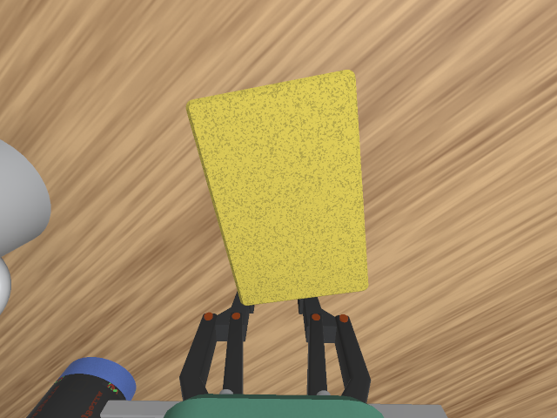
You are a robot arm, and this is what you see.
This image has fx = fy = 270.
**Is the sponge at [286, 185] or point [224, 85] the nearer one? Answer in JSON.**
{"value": "sponge at [286, 185]"}

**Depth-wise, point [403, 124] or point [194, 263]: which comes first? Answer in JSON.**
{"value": "point [403, 124]"}

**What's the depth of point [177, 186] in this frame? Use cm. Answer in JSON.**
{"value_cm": 16.9}

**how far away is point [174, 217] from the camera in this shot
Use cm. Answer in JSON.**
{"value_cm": 17.7}

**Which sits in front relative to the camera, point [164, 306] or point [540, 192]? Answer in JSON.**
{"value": "point [540, 192]"}

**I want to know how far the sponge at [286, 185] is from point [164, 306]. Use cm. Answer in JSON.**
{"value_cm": 14.9}

